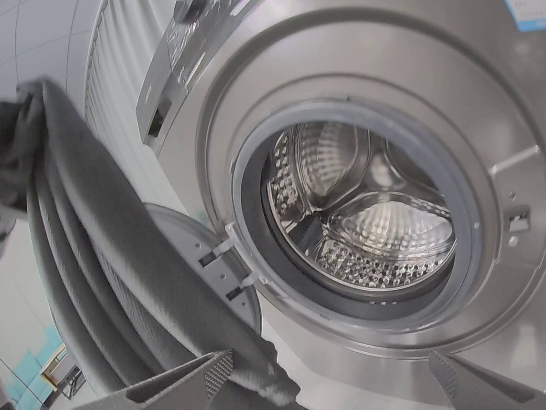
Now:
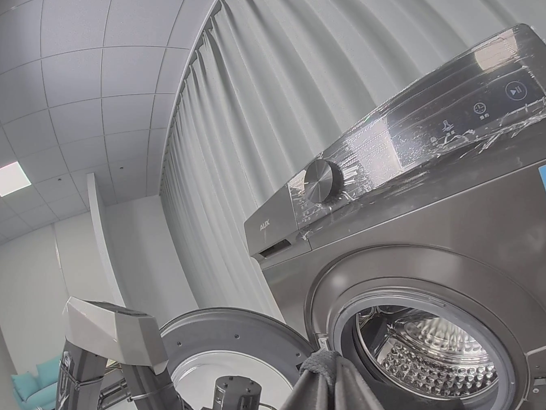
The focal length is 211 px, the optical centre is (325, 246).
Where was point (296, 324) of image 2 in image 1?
[197, 212]
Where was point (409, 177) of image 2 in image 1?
out of view
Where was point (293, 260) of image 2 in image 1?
[176, 120]
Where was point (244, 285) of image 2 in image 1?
hidden
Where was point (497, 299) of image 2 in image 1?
[430, 72]
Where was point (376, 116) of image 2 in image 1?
out of view
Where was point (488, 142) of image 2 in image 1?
out of view
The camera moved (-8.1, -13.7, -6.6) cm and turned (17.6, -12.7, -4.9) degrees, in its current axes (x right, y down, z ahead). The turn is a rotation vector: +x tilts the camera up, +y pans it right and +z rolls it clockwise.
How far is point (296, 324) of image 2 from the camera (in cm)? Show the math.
In image 1: (197, 212)
Lens distortion: too large to triangulate
Depth by eye ≈ 47.9 cm
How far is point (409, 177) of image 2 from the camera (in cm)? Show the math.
In image 1: out of view, so can't triangulate
Depth by eye ≈ 20.7 cm
